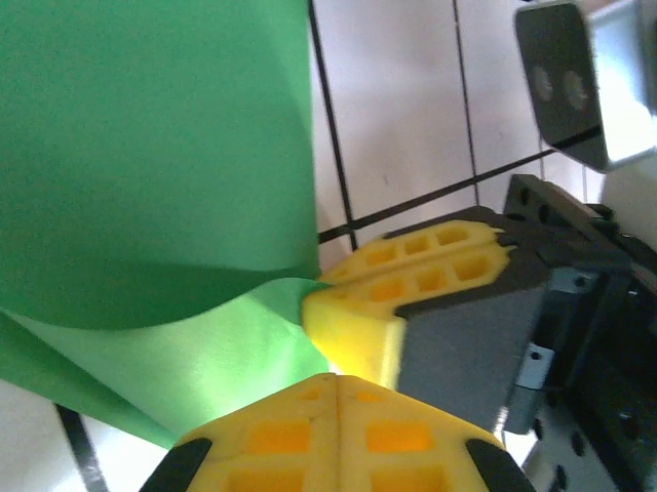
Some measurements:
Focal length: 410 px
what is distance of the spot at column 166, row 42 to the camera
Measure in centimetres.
10cm.
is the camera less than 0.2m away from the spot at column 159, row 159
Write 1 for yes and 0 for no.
1
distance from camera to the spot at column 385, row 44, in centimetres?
16cm.
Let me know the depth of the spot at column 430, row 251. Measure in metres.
0.12m.
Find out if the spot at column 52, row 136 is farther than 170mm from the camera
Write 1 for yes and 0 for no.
0
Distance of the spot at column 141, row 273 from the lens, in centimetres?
10cm.
